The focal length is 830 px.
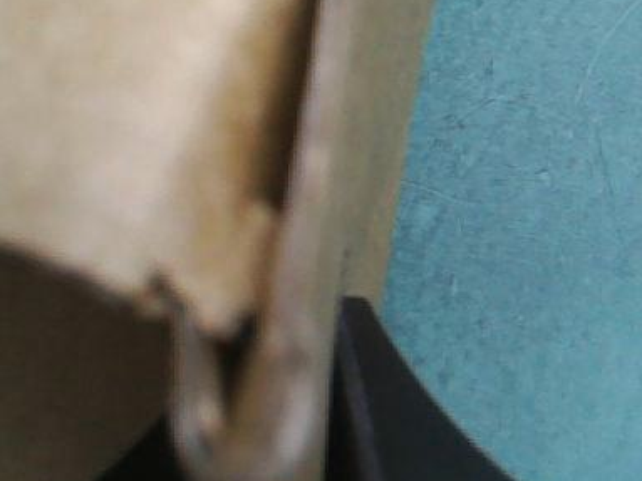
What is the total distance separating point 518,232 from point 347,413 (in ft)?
0.526

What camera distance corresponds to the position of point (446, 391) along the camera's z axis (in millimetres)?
228

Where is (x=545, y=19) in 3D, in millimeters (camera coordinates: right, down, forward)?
(72, -71, 262)

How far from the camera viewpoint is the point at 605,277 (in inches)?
9.29

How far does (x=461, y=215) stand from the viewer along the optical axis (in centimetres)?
24.4

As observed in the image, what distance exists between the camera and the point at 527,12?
0.865 feet

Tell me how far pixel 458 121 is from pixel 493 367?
74mm

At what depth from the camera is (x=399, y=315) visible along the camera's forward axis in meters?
0.235

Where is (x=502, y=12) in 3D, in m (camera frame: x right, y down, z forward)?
(0.059, -0.074, 0.264)

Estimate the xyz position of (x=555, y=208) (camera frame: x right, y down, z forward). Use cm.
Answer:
(6.8, -0.9, 24.3)

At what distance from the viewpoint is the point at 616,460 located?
8.71 inches

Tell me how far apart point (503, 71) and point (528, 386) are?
9.6 cm

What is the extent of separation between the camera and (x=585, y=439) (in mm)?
223

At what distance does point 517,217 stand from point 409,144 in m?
0.038

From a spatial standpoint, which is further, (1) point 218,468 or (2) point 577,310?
(2) point 577,310

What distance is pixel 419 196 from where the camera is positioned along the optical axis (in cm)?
24.6

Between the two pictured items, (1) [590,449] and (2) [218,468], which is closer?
(2) [218,468]

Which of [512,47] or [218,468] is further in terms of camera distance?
[512,47]

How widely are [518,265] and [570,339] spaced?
2.3 centimetres

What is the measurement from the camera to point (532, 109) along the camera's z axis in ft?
0.830

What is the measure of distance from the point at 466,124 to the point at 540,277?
0.166 ft
